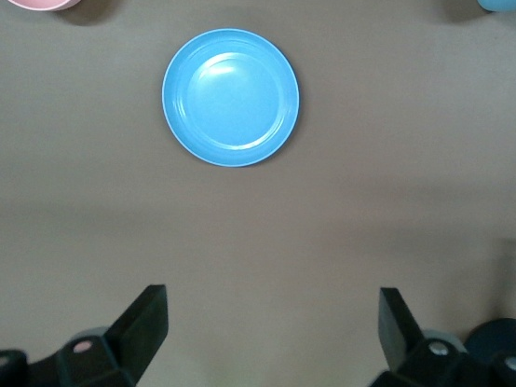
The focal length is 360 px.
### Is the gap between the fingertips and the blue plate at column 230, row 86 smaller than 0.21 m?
No

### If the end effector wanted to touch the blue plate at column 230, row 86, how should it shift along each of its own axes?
0.090 m left, 0.132 m up, 0.392 m forward

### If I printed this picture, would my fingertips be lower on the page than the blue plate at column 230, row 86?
Yes

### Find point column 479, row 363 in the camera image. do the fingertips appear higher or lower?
Higher

